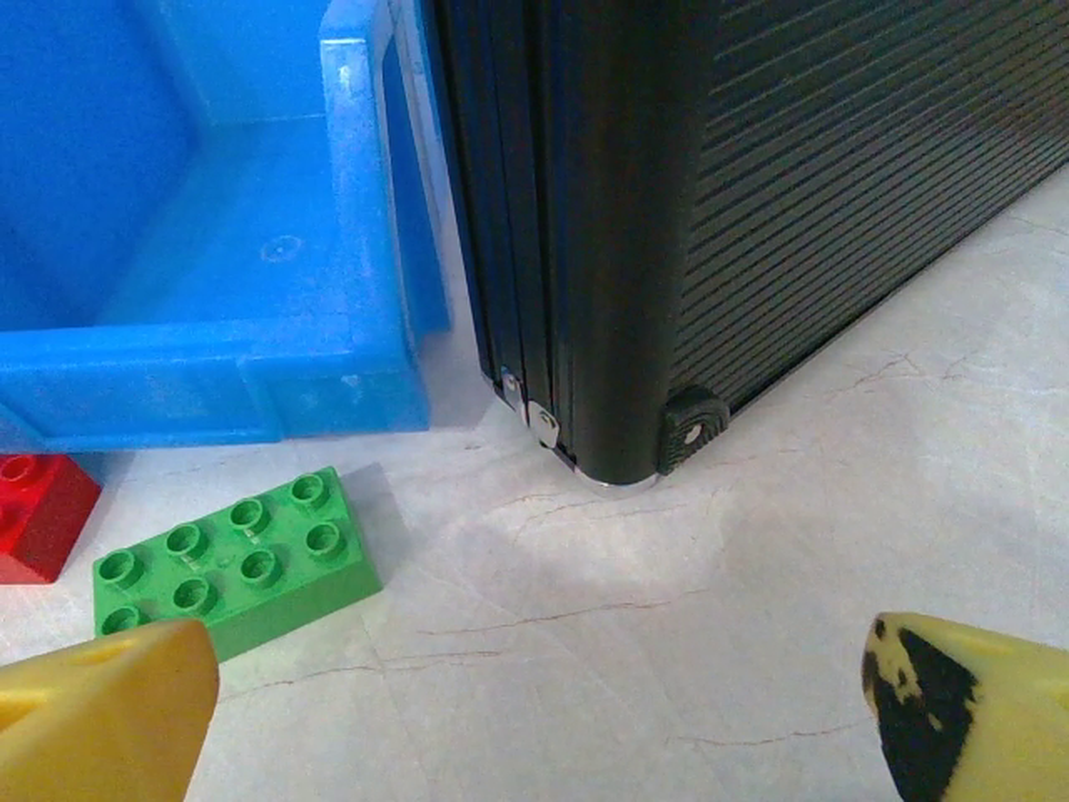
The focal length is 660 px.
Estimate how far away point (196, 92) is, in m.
0.328
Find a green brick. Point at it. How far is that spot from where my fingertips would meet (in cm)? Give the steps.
Where the fingertips would meet: pixel (537, 650), depth: about 9.3 cm
Green brick: pixel (276, 560), depth: about 15.8 cm
Ahead = object depth - fingertip depth = 15.8 - 9.3 = 6.5 cm
Right of the fingertips: about -6.2 cm
Down from the fingertips: about 0.3 cm
Straight-line distance = sqrt(ahead^2 + right^2 + down^2) = sqrt(6.5^2 + (-6.2)^2 + 0.3^2) = 9.0 cm
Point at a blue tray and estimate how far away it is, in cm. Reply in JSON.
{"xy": [221, 271], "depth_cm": 26.3}
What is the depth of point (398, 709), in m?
0.156
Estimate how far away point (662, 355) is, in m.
0.135
